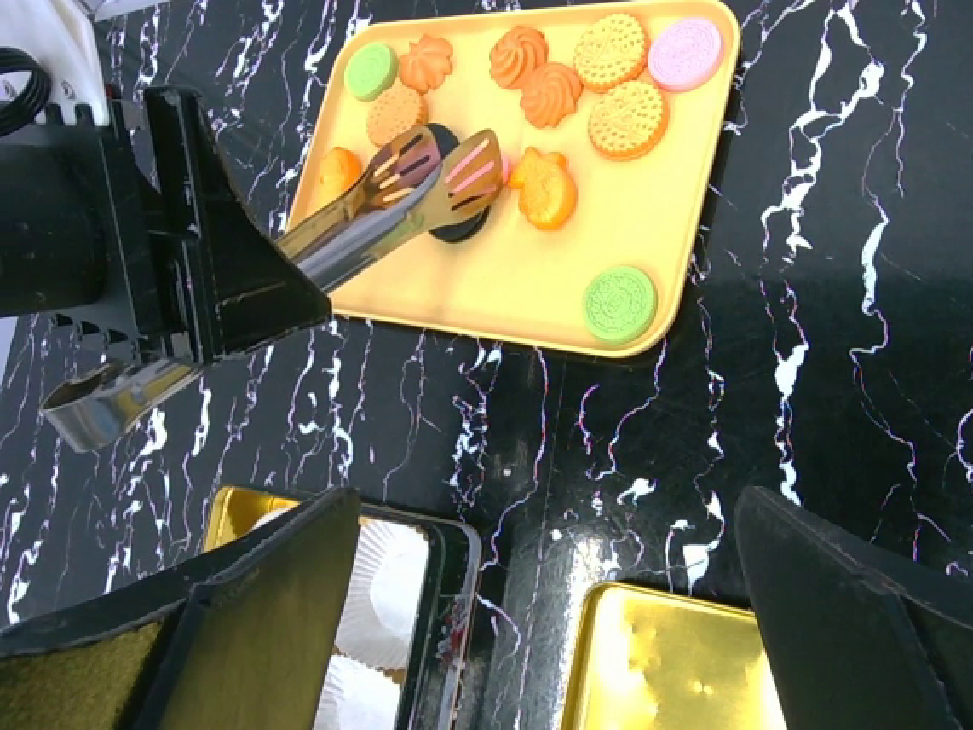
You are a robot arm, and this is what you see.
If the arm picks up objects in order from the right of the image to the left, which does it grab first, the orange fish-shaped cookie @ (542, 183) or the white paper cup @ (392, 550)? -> the orange fish-shaped cookie
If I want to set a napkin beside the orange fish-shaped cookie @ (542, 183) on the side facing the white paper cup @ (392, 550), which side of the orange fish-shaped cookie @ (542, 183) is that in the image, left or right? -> left
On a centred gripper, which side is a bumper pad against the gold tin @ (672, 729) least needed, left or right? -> left
